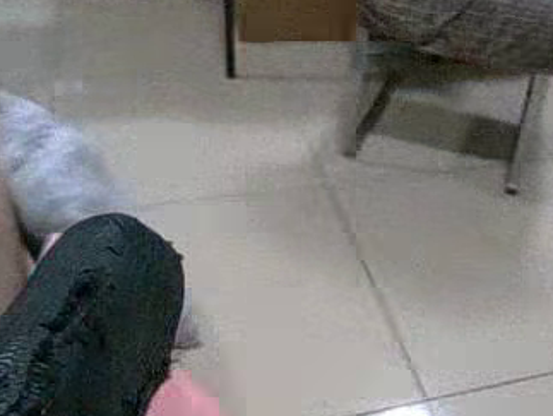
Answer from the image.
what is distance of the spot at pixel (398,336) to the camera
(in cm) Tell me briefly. 108.5 centimeters.
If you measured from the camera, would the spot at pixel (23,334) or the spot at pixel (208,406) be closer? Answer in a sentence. The spot at pixel (23,334) sits closer.
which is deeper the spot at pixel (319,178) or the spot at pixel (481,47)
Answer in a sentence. The spot at pixel (319,178) is deeper.
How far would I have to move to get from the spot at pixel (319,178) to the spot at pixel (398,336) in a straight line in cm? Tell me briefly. approx 42.7 centimeters
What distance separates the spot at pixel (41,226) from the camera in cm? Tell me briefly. Looks like 81.9 centimeters.
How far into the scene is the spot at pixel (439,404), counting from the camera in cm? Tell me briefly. Maybe 98.5 centimeters.
